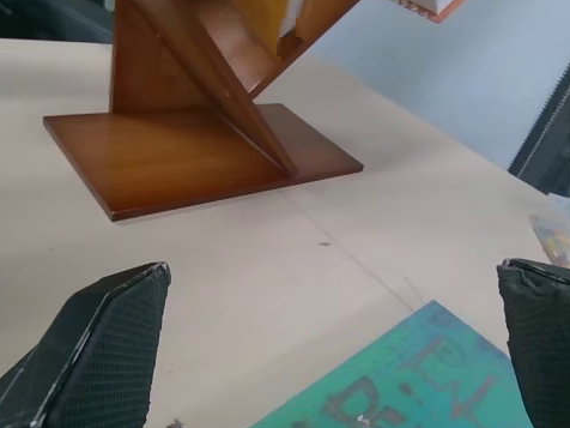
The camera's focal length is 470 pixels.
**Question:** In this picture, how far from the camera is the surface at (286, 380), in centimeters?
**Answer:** roughly 28.2 cm

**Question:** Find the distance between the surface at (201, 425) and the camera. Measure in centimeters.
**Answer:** roughly 24.5 cm

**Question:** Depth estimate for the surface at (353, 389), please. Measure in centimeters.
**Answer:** roughly 25.2 cm

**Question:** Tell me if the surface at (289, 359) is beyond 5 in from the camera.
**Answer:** yes

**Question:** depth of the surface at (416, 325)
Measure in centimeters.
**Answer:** roughly 30.5 cm

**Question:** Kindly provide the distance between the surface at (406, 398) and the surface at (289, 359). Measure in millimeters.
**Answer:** roughly 77 mm

